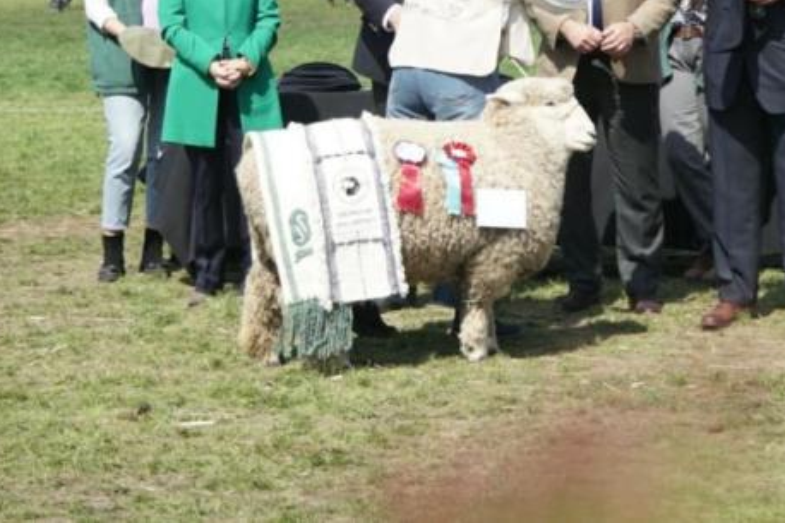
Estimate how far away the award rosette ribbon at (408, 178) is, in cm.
928.9
